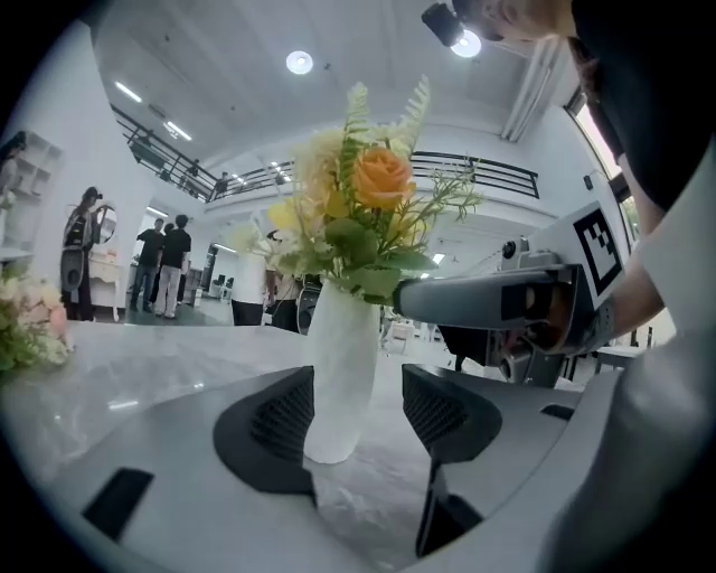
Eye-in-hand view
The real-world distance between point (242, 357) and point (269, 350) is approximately 0.1 m.
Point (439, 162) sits 2.5 m from the camera.
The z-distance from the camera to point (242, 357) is 0.3 m.
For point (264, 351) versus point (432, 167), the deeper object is point (432, 167).
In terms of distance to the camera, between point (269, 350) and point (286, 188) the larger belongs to point (286, 188).
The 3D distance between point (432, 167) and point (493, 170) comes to 1.2 m.
